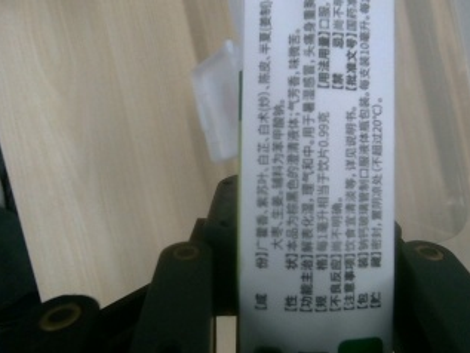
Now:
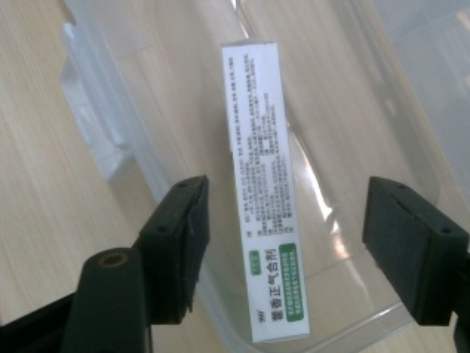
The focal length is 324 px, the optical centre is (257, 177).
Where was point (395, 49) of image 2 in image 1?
[453, 74]
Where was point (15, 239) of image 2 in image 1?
[112, 182]
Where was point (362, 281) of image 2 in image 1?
hidden
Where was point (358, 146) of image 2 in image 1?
[406, 151]
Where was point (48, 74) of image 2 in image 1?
[157, 46]
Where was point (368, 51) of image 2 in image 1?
[431, 71]
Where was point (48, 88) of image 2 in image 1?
[155, 58]
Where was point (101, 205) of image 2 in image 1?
[187, 165]
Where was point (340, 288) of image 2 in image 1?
hidden
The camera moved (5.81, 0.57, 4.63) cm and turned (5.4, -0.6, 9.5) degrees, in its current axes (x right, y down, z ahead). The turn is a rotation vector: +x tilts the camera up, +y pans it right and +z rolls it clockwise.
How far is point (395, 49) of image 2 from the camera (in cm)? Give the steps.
Match in image 1: (453, 74)
Lens distortion: small
Without the rotation = (453, 74) rotated by (-5.4, 0.6, -9.5) degrees = (435, 76)
Shift in x = 435 - 395 = 40 px
Pixels from centre = 435 - 257 = 178 px
Depth = (focal length * move right - pixels from centre * move ahead) / shift = (324 * 5.81 - 178 * 4.63) / 40 = (1882.44 - 824.14) / 40 = 1058.3 / 40 = 26.5 cm
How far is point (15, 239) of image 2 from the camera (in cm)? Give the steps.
Match in image 1: (112, 182)
Lens distortion: small
Without the rotation = (112, 182) rotated by (-5.4, 0.6, -9.5) degrees = (120, 236)
Shift in x = 120 - 15 = 105 px
Pixels from centre = 120 - 257 = -137 px
Depth = (focal length * move right - pixels from centre * move ahead) / shift = (324 * 5.81 - (-137) * 4.63) / 105 = (1882.44 - (-634.31)) / 105 = 2516.75 / 105 = 24.0 cm
